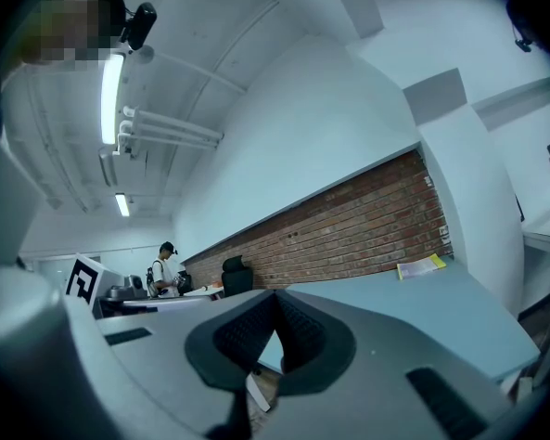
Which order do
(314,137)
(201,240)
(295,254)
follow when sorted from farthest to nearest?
(201,240)
(295,254)
(314,137)

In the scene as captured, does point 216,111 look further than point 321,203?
Yes

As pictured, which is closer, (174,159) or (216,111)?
(216,111)

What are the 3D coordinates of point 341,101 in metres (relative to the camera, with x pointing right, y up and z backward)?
(0.463, 0.833, -0.754)

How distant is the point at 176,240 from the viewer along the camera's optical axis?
3992 mm

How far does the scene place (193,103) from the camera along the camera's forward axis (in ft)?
4.740

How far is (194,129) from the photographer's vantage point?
152.9 centimetres

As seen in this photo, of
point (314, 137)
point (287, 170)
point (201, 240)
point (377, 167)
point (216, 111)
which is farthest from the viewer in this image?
point (201, 240)

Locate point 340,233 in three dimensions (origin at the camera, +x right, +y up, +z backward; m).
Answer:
(0.480, -0.097, -0.958)

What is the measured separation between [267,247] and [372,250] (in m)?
0.981

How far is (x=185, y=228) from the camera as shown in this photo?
3.089 m

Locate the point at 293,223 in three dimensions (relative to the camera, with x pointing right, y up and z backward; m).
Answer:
(0.164, -0.028, -1.230)

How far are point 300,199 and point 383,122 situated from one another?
74.8 centimetres

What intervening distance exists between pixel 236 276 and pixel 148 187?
11.028ft

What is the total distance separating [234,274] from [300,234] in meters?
0.944

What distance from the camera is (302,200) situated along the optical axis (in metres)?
1.068

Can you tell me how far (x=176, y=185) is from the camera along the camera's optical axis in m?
3.013

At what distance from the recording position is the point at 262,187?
129.0 cm

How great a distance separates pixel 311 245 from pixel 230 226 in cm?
102.4

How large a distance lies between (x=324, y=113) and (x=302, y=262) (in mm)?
1200

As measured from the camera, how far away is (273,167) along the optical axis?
119.1 cm

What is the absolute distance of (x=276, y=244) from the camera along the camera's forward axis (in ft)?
4.499
